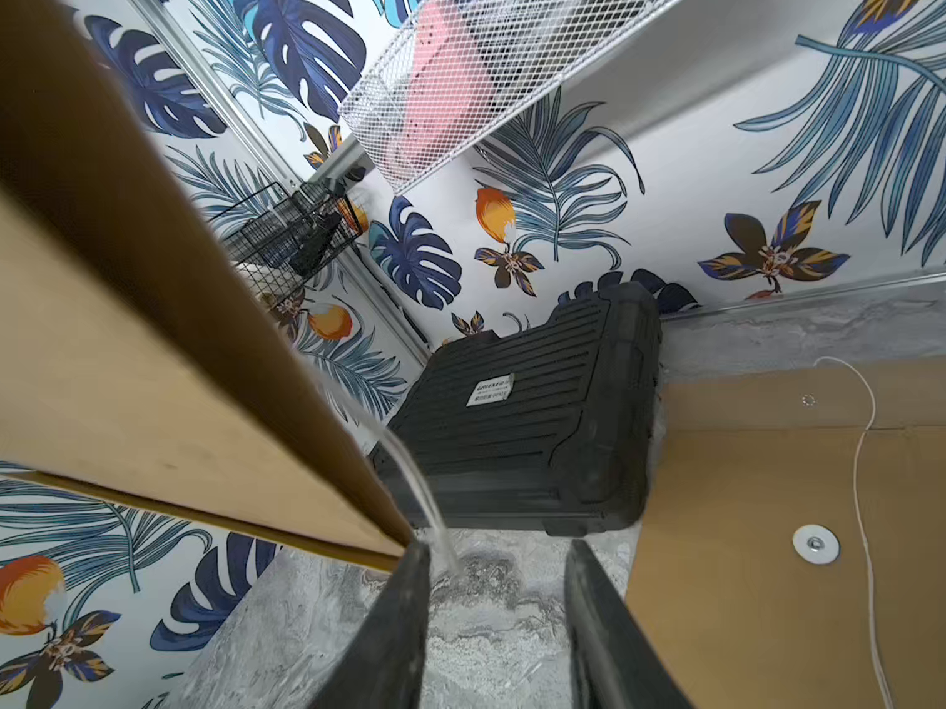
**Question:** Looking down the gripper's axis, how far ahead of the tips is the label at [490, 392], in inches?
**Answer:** Looks like 14.1 inches.

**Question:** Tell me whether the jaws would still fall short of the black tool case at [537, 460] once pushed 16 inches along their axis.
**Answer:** no

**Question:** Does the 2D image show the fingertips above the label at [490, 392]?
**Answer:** No.

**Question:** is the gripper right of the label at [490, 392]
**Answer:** yes

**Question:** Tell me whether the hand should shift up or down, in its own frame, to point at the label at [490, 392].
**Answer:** You'd move down.

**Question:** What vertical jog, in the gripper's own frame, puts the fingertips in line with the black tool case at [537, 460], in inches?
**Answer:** Shift 7.0 inches down.

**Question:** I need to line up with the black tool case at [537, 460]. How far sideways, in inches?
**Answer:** Roughly 1.2 inches right.

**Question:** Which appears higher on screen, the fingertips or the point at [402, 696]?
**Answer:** The fingertips are higher in the photo.

